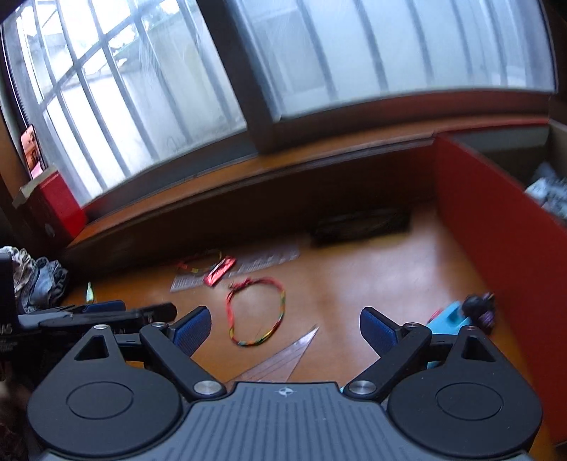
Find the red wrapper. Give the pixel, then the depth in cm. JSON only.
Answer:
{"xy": [220, 271], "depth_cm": 36.8}

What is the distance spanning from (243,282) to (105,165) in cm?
63.5

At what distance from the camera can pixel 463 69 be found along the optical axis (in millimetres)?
396

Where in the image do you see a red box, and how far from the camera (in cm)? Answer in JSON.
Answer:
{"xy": [496, 227], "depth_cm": 18.2}

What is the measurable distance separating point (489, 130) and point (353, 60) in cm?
33.5

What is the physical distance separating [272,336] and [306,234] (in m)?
0.164

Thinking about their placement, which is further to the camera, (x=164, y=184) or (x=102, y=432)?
(x=164, y=184)

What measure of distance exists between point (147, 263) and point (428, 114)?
58.9 cm

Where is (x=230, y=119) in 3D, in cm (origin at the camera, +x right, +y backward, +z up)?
(-12.6, -53.0, 28.0)

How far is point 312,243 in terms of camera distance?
1.170ft

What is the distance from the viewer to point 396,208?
0.354m

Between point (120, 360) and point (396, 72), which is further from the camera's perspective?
point (396, 72)

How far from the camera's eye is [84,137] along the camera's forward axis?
1.863 ft

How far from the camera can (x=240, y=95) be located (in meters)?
0.376

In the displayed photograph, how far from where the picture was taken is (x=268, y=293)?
0.309 metres

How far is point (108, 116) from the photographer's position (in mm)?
532

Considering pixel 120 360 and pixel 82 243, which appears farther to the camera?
pixel 82 243

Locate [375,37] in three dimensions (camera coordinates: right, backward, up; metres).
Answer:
(0.180, -0.396, 0.428)

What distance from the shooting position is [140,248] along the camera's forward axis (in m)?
0.457

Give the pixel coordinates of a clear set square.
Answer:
(284,360)
